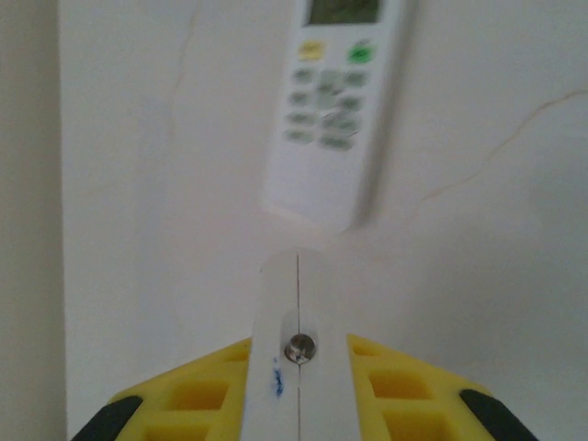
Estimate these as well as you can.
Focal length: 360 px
The image puts pixel (360,77) at a depth of 15.4 centimeters.
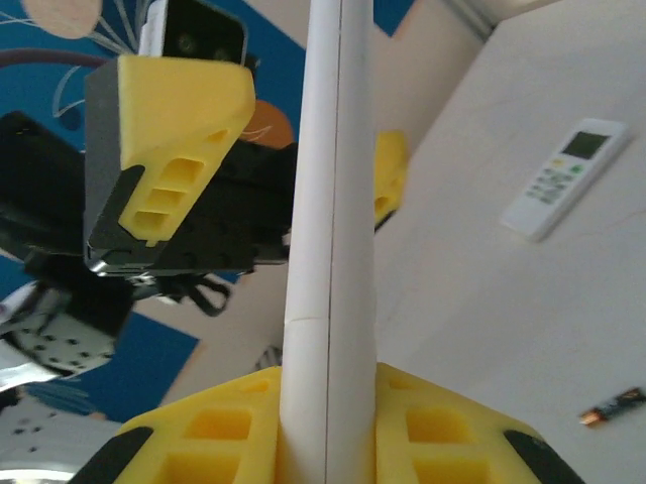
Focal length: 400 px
The image puts pixel (298,80) at a depth of 66.0 centimeters.
